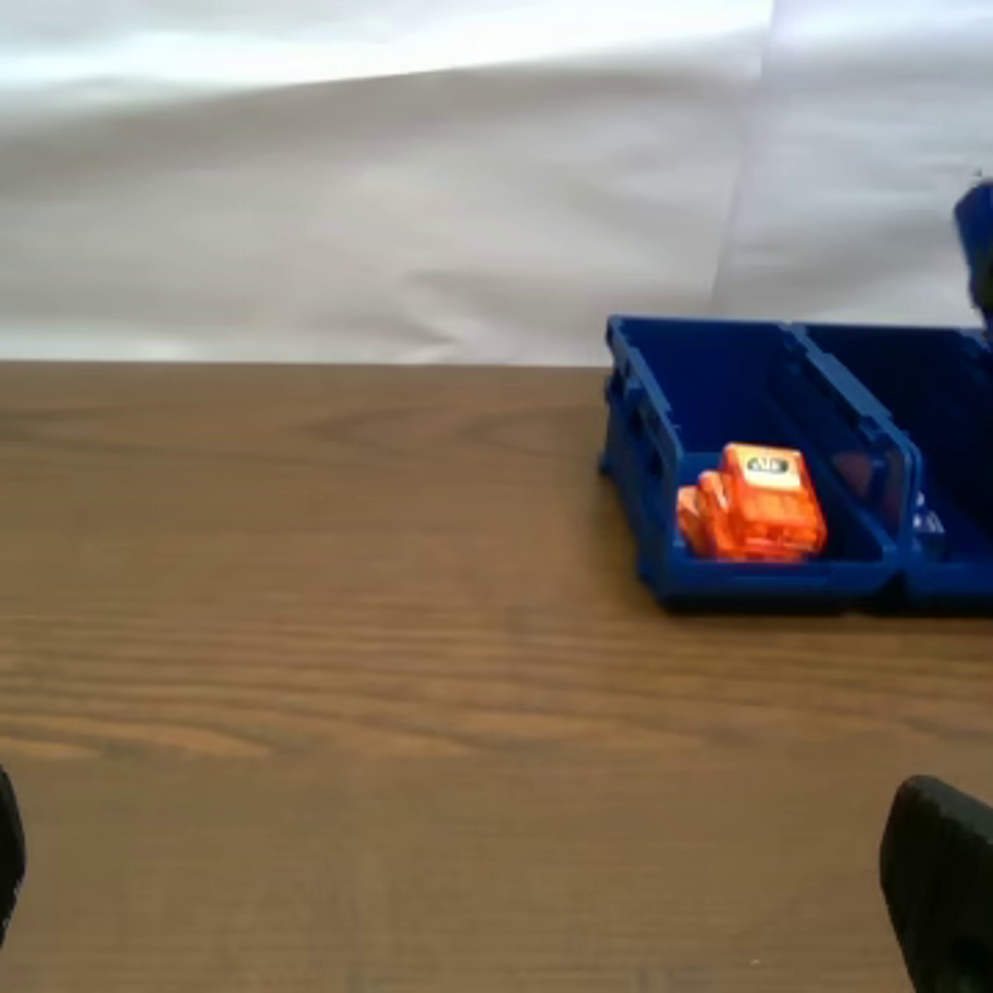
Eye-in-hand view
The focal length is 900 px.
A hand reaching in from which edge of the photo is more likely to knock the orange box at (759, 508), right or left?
Right.

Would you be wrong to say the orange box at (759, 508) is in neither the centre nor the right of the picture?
Yes.

